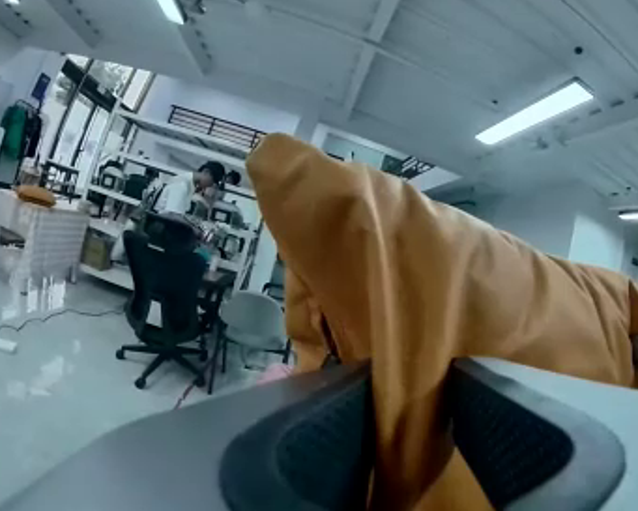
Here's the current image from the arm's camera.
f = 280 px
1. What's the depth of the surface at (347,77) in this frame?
Its depth is about 267 cm.
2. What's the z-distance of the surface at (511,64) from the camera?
It's roughly 151 cm from the lens.
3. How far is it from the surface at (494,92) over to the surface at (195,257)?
About 265 cm.
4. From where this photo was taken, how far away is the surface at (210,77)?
The depth is 328 cm.
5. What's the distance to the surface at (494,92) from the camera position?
Around 193 cm.
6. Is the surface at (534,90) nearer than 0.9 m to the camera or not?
Nope
